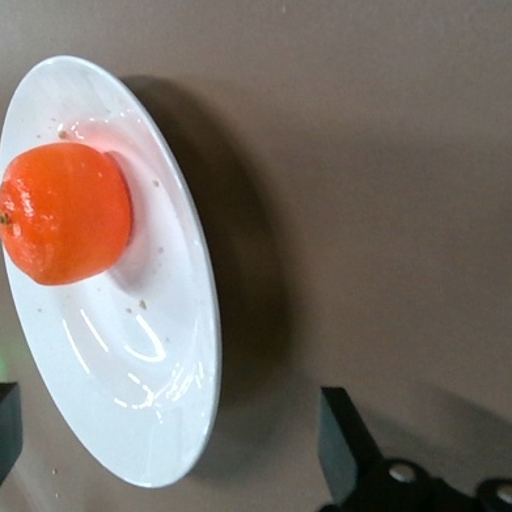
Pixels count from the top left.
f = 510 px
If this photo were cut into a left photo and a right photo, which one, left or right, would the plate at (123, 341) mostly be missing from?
right

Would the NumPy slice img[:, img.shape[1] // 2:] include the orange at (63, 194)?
no

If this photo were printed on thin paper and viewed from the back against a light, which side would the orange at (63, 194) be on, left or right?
right

